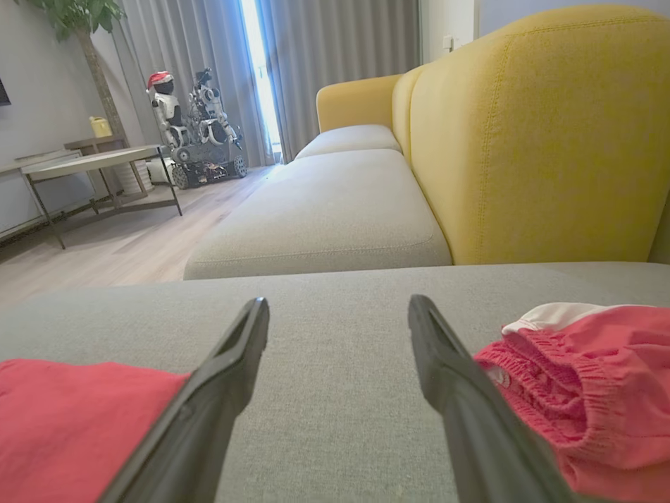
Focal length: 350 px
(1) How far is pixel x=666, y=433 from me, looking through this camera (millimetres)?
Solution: 170 millimetres
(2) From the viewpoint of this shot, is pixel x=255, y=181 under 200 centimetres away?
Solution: no
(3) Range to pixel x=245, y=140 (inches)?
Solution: 151.5 inches
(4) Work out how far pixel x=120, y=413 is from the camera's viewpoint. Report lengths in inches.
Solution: 9.7 inches
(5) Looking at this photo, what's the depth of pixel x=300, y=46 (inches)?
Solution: 137.1 inches
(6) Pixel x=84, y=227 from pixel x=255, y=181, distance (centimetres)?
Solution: 139.7 centimetres
